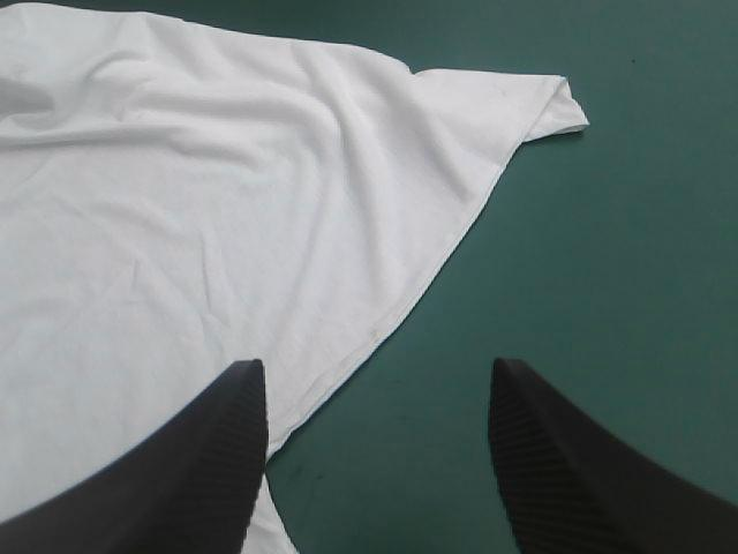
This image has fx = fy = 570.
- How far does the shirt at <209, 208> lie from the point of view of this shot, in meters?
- 0.411 meters
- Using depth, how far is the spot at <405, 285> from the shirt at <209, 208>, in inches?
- 6.0 inches
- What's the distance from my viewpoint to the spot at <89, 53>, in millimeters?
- 487 millimeters
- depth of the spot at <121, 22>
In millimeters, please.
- 505 millimeters
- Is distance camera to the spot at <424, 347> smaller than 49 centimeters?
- yes
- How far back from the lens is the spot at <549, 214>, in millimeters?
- 401 millimeters
